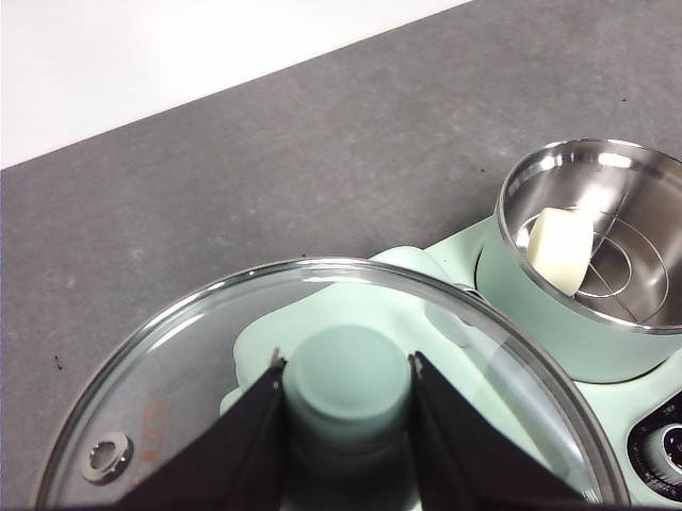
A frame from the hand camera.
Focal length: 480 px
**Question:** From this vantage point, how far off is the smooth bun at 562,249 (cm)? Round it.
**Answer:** 33cm

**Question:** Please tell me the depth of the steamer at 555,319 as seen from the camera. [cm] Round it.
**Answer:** 30cm

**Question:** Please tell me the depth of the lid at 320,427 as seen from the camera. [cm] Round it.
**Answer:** 10cm

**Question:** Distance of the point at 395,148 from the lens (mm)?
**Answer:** 560mm

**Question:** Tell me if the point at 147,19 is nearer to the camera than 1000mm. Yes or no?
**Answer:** Yes

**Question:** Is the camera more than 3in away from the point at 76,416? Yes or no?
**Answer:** Yes

